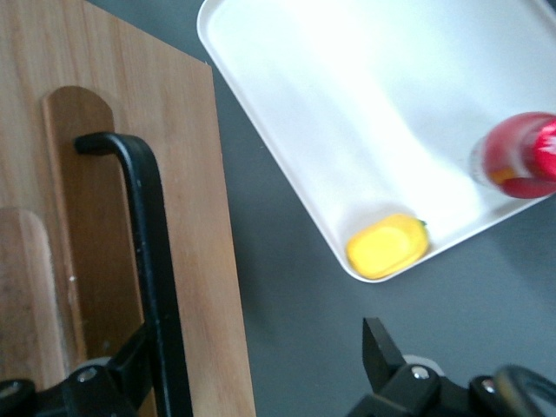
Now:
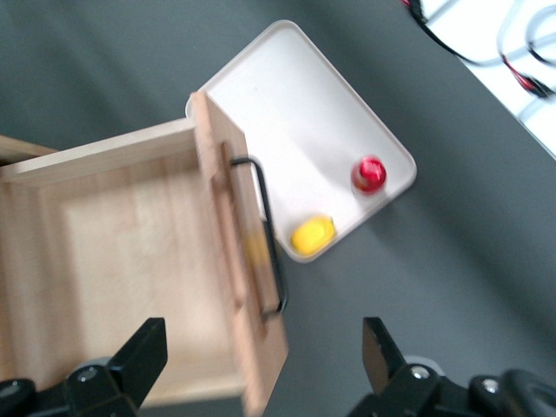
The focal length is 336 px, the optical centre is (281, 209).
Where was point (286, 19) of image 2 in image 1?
out of view
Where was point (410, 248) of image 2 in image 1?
out of view
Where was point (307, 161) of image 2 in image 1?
[393, 112]
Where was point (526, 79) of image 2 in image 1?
out of view
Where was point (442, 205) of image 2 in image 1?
out of view
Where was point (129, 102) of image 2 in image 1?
[133, 12]
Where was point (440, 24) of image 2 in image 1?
out of view
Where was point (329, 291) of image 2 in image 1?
[405, 338]
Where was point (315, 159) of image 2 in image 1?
[410, 109]
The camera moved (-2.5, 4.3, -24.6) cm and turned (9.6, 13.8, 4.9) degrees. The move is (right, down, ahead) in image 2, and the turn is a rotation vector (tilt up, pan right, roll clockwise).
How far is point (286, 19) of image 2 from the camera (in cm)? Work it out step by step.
Same point in image 1: out of view, so can't triangulate
Depth ≈ 62.7 cm
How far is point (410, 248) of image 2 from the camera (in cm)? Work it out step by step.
Same point in image 1: out of view, so can't triangulate
Depth ≈ 57.6 cm
